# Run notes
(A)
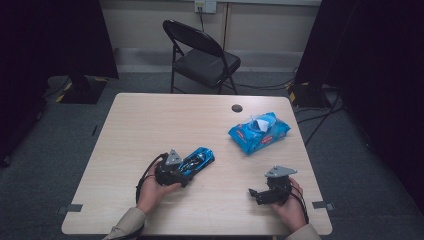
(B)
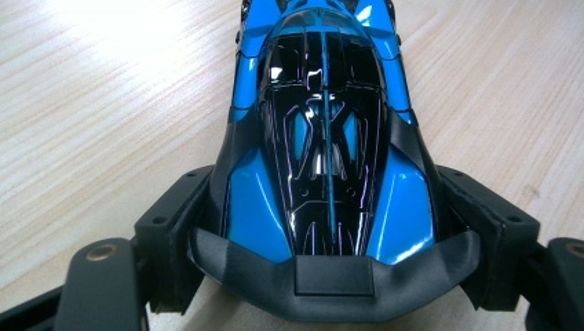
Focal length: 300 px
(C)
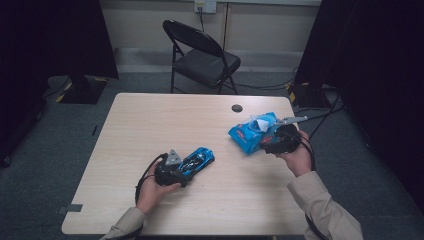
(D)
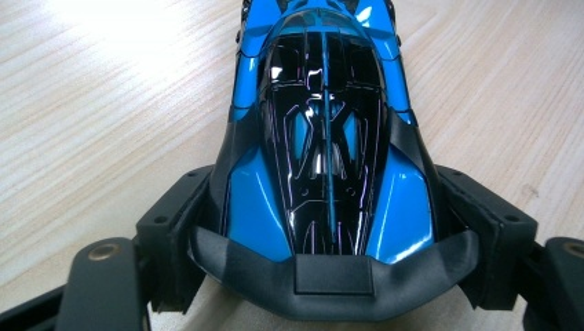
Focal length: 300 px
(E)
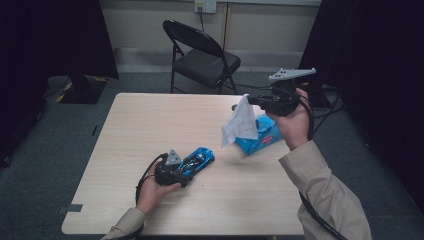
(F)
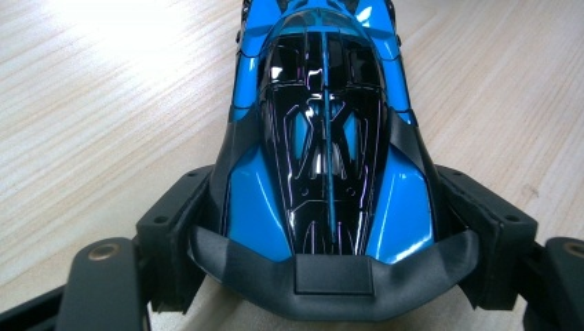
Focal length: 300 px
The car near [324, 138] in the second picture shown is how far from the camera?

76 mm

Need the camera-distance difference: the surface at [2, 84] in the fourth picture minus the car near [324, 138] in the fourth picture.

63 mm

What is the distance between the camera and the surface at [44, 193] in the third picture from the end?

111 mm

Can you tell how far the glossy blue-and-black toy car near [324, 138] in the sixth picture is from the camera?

77 mm

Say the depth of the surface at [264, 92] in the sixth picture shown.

87 mm

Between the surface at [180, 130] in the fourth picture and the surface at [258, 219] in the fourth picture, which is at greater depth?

the surface at [180, 130] in the fourth picture

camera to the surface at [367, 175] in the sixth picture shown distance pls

75 mm

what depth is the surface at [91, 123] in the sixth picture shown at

128 mm

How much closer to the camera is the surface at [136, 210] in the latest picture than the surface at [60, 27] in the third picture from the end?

52 mm

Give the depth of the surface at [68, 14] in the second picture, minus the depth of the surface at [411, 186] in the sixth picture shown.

93 mm

